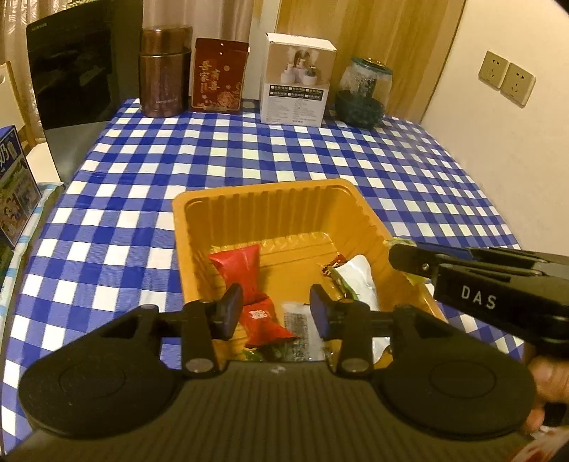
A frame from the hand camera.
In this image, the depth of the orange plastic tray seen at 270,213 is roughly 11.9 in.
Looking at the red candy packet seen at 262,320 and the worktop seen at 391,170, the one further back is the worktop.
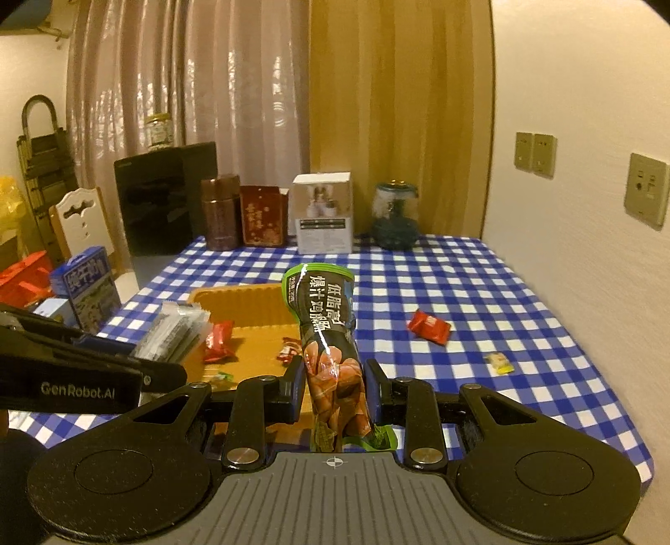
In this image, the depth of the red snack packet seen at 429,326 is roughly 18.1 in.
Looking at the green pouch seen at 331,348 and the tiny yellow candy seen at 499,363, the one further back is the tiny yellow candy.
